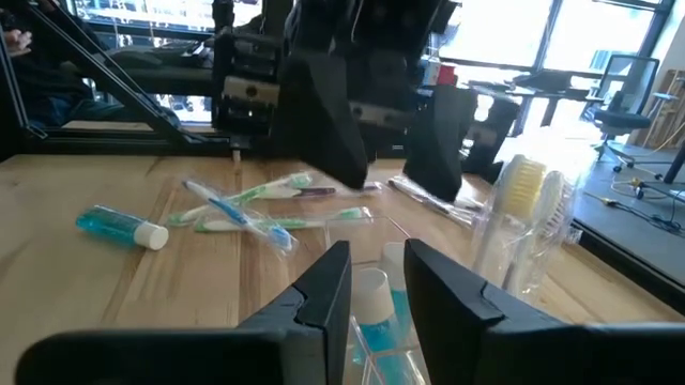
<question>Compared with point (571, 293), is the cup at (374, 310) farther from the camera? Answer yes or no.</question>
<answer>no</answer>
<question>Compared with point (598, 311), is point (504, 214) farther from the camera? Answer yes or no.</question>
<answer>no</answer>
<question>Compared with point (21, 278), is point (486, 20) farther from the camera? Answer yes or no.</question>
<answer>yes</answer>
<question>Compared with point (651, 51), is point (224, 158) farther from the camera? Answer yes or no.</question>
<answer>no</answer>
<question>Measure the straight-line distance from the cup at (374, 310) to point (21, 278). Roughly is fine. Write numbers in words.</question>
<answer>thirty centimetres</answer>
